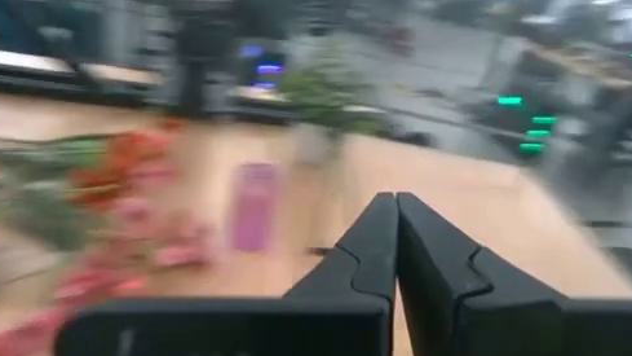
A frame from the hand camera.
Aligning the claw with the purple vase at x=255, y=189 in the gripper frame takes 110 millimetres to the left and 134 millimetres down.
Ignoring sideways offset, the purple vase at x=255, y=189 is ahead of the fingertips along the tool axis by 286 millimetres.
